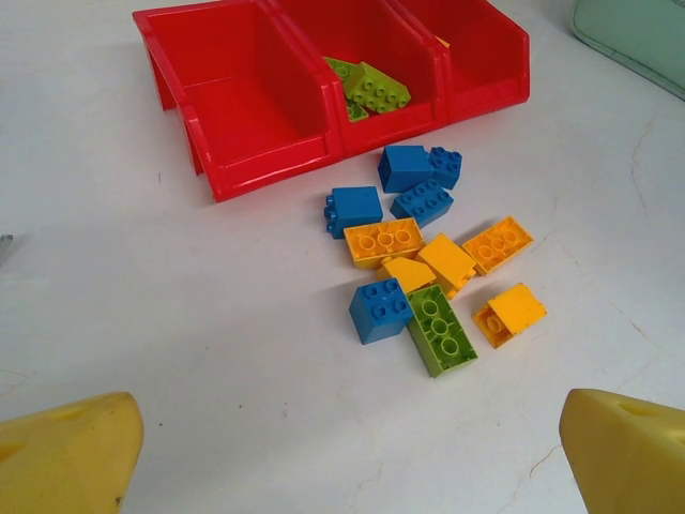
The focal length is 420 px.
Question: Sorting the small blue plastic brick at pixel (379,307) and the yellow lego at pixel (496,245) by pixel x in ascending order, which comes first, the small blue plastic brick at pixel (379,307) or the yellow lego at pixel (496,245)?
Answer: the small blue plastic brick

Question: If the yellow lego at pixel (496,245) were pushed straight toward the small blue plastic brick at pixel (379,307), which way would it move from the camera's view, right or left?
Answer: left

